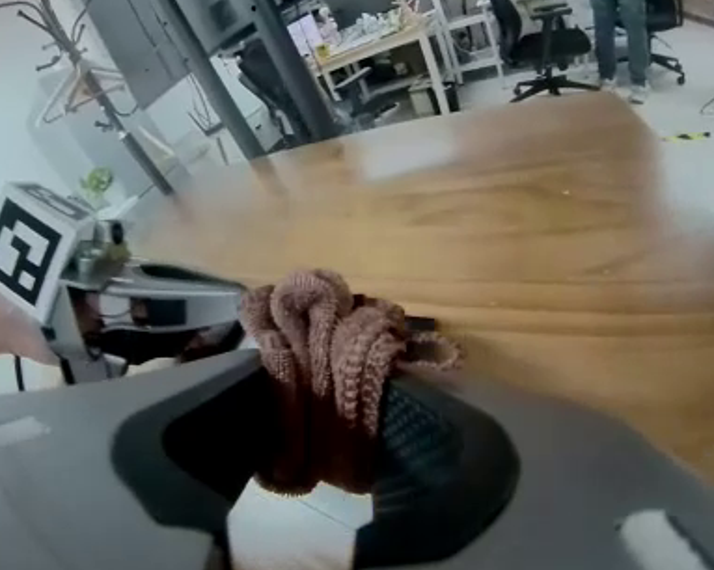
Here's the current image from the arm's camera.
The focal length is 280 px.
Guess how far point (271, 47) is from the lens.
Maybe 34.8cm.
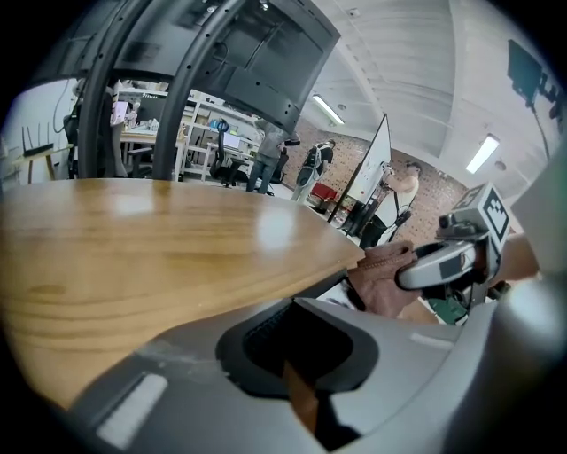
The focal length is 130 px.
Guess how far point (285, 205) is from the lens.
Maybe 41.6cm.
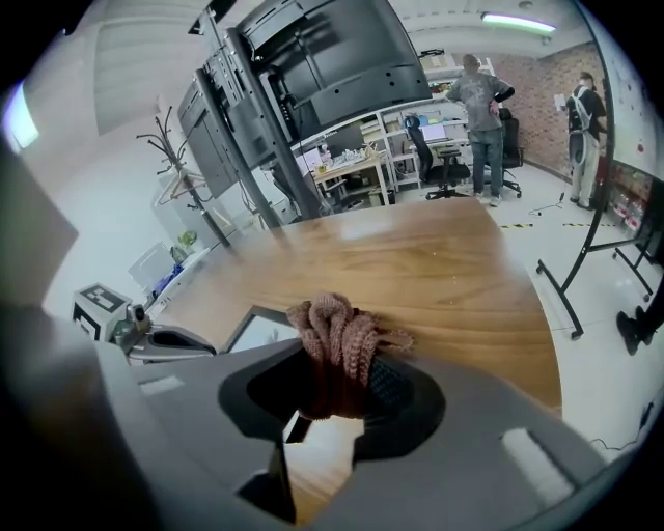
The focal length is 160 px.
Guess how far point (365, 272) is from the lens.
Maybe 21.5cm.
